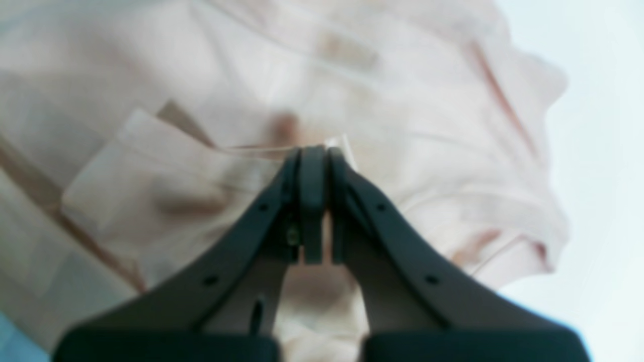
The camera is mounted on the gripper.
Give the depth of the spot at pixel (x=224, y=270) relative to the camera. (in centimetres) 6.1
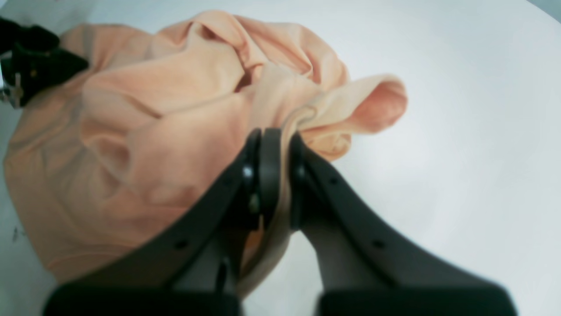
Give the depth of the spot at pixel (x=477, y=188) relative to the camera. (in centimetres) 28.9
